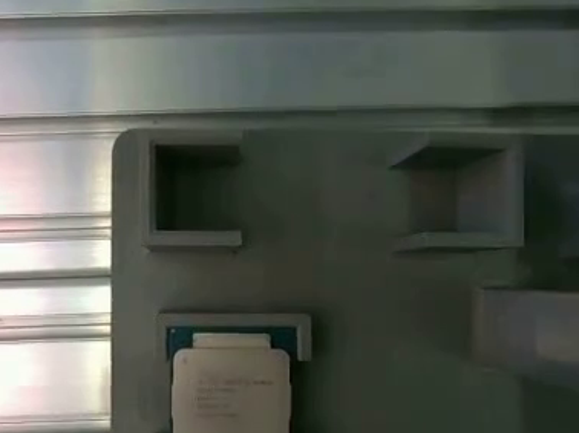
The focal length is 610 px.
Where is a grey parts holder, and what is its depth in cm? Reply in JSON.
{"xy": [464, 178], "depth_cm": 22.8}
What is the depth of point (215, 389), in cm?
22.0
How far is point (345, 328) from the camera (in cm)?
23.6
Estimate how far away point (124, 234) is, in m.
0.234
